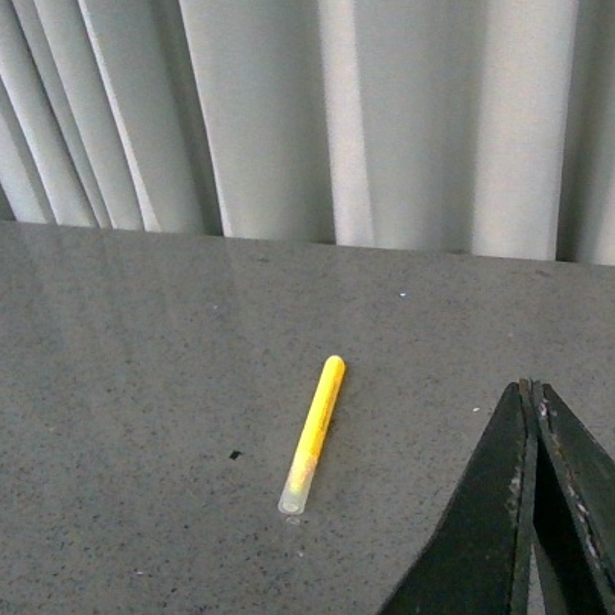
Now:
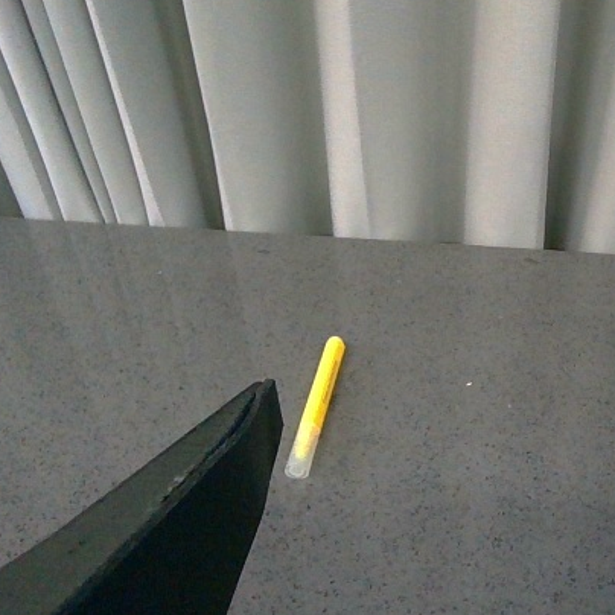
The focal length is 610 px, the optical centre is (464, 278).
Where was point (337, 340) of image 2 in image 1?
[337, 359]
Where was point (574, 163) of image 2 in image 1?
[589, 171]
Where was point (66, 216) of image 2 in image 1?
[59, 220]
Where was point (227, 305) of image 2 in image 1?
[223, 318]
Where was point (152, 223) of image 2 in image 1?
[148, 228]
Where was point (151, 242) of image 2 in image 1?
[146, 249]
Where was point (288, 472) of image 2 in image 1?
[282, 507]
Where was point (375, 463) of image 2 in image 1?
[374, 498]
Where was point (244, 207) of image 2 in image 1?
[243, 213]
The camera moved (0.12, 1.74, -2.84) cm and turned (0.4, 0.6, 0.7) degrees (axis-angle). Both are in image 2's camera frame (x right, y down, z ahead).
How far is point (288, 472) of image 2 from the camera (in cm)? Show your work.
Match in image 1: (282, 507)
Lens distortion: small
With the camera's turn undone = (282, 507) rotated by (-0.4, -0.6, -0.7) degrees = (277, 515)
Shift in y = 515 - 472 = 43 px
Pixels from centre = 515 - 278 = 237 px
Depth = (focal length × move down - pixels from centre × move ahead) / shift = (610 × 1.74 - 237 × (-2.84)) / 43 = (1061.4 - (-673.08)) / 43 = 1734.48 / 43 = 40.3 cm
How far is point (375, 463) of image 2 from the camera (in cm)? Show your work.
Match in image 1: (374, 498)
Lens distortion: small
With the camera's turn undone = (374, 498) rotated by (-0.4, -0.6, -0.7) degrees = (370, 504)
Shift in y = 504 - 463 = 41 px
Pixels from centre = 504 - 278 = 226 px
Depth = (focal length × move down - pixels from centre × move ahead) / shift = (610 × 1.74 - 226 × (-2.84)) / 41 = (1061.4 - (-641.84)) / 41 = 1703.24 / 41 = 41.5 cm
